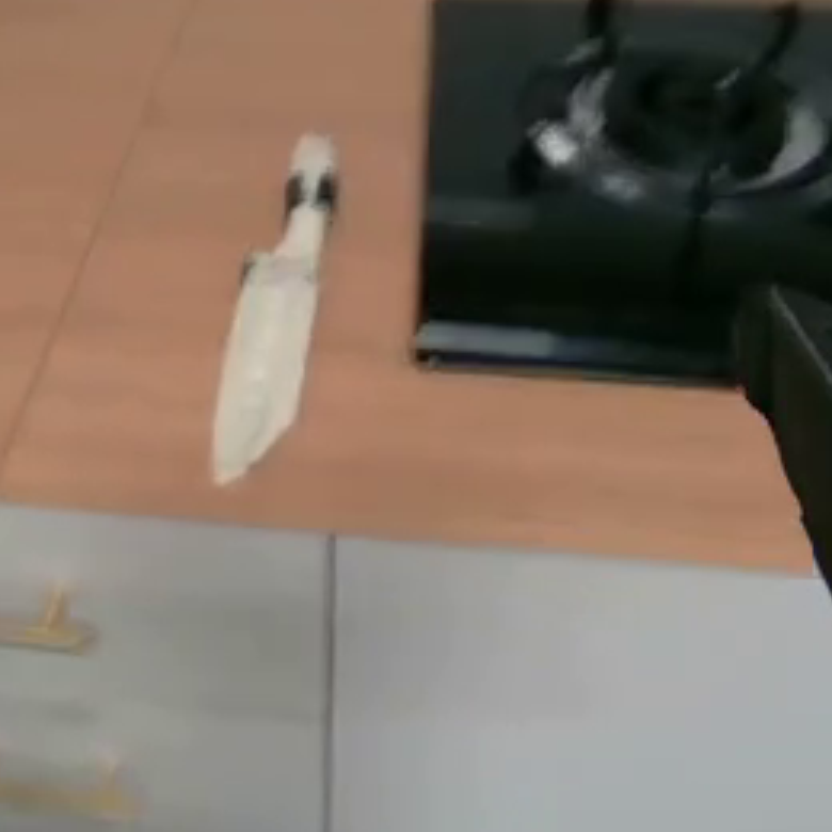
Width across the knife near [270, 356], please. In cm, please. -> 4.3cm
What distance is the knife near [270, 356] from the camera at, in cm? -> 52.8cm
